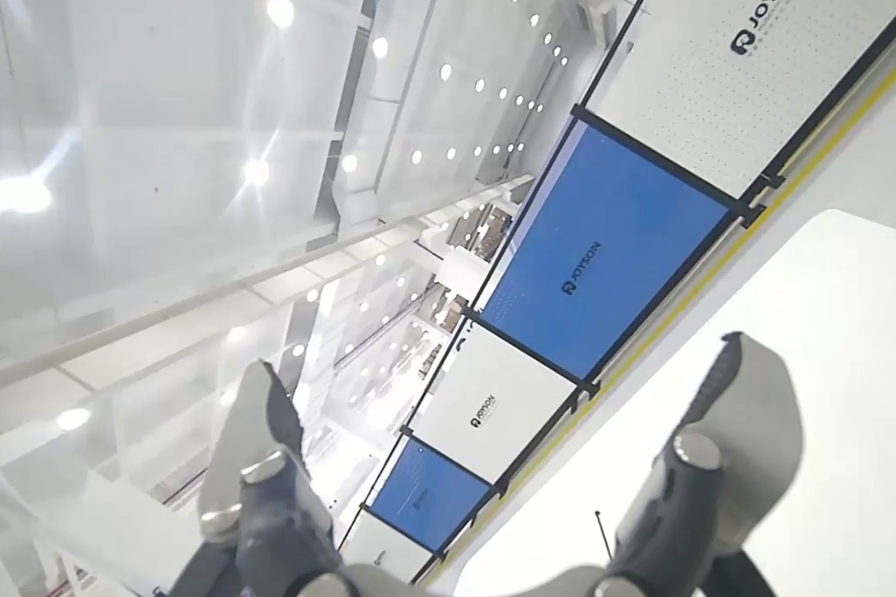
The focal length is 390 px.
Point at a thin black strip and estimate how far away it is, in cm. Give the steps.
Pixel: (582, 113)
Edge pixels: (572, 108), (744, 211)
Size in pixels = √((744 − 572)² + (211 − 108)²) = 200 px
Actual size ≈ 103.6 cm
Distance = focal length × actual size / size in pixels = 390 × 103.6 / 200 = 202.0 cm
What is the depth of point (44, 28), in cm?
382.1
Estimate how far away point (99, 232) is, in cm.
526.4
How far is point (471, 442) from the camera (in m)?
3.354
